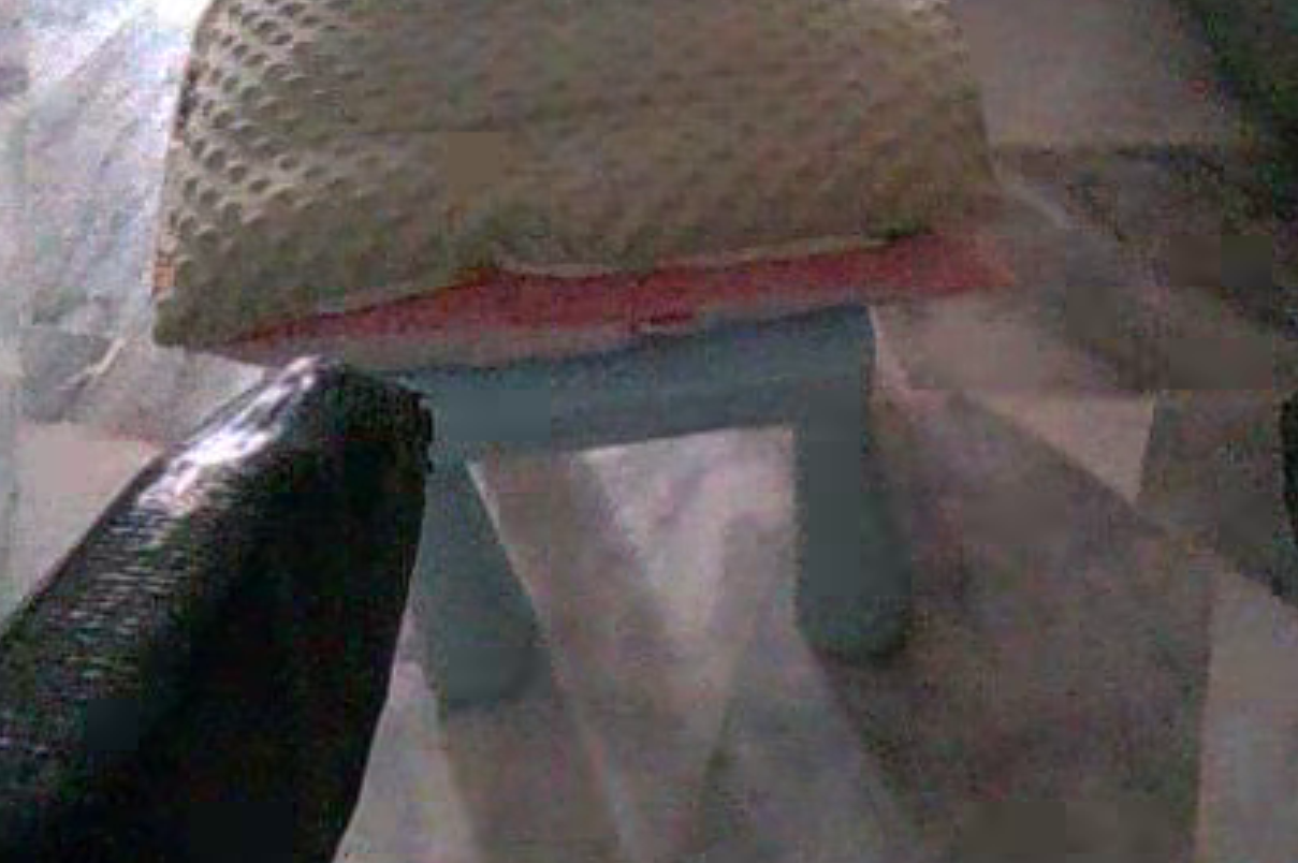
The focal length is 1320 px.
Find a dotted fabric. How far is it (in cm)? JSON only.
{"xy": [668, 94], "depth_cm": 66.8}
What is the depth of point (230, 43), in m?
0.730
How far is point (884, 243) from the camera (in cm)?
65.1
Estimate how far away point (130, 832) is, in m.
0.060
